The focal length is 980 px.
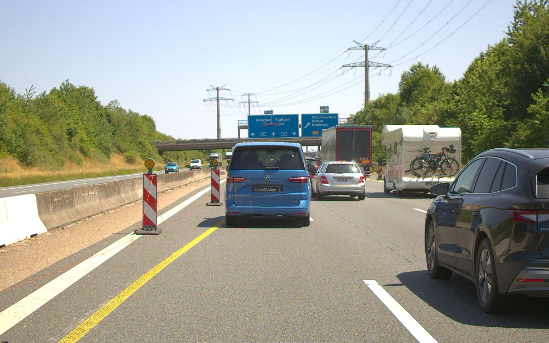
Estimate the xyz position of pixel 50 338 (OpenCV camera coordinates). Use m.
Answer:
(-1.85, 1.41, 8.18)

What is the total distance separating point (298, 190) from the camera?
2088 centimetres

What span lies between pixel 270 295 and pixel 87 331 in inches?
109

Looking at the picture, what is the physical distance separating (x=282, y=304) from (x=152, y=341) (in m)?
2.33

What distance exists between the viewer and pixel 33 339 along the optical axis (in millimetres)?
8209

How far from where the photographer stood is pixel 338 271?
42.6 ft

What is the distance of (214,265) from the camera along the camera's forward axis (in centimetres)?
1364

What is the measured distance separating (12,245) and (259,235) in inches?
188

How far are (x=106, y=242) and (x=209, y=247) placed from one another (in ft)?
6.90

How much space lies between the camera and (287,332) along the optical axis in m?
8.46

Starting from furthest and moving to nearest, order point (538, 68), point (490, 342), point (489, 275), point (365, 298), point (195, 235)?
1. point (538, 68)
2. point (195, 235)
3. point (365, 298)
4. point (489, 275)
5. point (490, 342)

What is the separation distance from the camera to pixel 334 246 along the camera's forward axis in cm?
1664

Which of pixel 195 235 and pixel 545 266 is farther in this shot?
pixel 195 235

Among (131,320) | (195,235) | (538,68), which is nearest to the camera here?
(131,320)

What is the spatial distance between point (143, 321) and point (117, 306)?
1014 millimetres

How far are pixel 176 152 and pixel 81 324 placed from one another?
10.7 meters

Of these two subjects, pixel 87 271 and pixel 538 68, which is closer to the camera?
pixel 87 271

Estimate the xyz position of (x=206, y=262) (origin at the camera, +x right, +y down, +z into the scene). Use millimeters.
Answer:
(-942, 1340, 13983)

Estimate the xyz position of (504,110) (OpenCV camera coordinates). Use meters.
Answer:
(17.20, -4.25, 72.75)

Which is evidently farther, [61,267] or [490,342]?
[61,267]

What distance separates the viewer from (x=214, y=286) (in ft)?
37.4

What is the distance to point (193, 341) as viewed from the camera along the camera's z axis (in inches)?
319

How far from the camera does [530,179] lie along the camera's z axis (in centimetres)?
906
